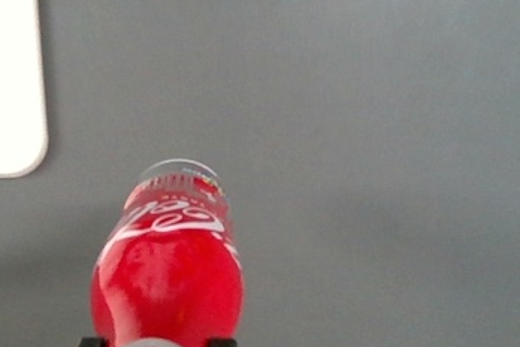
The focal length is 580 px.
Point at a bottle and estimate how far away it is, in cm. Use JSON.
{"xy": [166, 277], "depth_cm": 16.8}
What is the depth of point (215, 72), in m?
0.49
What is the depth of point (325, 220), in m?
0.51
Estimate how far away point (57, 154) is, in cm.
51.1
